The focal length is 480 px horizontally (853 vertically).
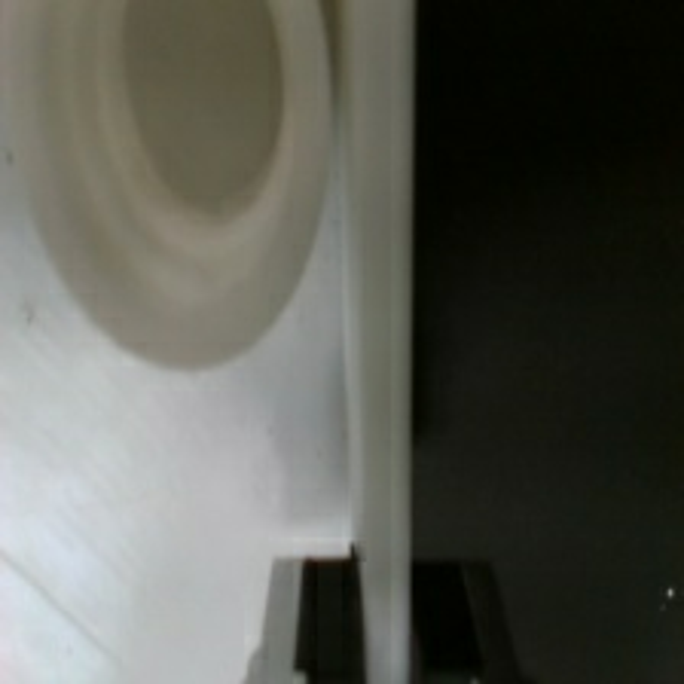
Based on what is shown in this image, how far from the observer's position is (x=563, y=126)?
0.10 metres

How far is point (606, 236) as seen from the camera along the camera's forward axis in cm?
10.5

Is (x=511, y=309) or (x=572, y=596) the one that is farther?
(x=572, y=596)

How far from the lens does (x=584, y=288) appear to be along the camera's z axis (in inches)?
4.24

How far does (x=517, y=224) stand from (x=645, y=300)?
0.03 meters

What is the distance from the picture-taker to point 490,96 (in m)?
0.10

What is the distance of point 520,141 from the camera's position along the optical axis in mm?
99

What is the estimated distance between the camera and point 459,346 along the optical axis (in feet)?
0.36

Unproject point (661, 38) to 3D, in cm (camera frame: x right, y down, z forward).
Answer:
(6.3, -3.4, 9.6)

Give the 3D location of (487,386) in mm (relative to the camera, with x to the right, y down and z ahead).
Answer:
(33, 6, 112)

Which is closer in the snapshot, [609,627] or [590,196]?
[590,196]

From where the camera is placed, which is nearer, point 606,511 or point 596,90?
point 596,90

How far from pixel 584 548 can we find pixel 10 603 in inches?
5.93

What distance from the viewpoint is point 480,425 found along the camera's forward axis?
11.4 cm

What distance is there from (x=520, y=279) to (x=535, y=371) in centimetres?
1.4

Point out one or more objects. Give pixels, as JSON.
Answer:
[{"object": "round corner socket", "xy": [190, 169]}]

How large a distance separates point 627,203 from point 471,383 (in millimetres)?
39

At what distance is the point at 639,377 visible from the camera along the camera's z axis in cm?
11.4
